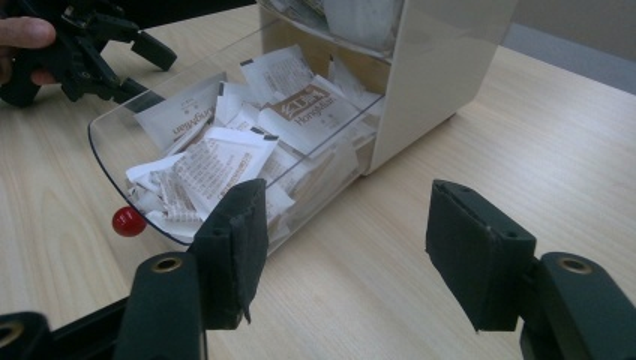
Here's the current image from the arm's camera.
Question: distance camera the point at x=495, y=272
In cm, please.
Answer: 7.0

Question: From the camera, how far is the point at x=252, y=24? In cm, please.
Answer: 45.0

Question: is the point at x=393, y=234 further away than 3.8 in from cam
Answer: yes

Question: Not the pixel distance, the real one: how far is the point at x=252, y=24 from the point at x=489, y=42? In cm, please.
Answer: 31.7

